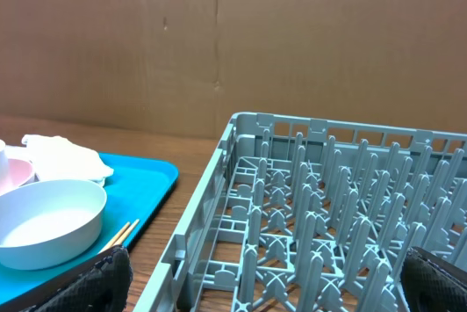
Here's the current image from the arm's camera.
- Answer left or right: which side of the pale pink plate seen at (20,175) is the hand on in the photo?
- Right
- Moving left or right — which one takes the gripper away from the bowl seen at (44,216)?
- Right
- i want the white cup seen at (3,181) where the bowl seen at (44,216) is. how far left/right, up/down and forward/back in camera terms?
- Right: 4.5 centimetres, down: 4.3 centimetres, forward: 0.6 centimetres
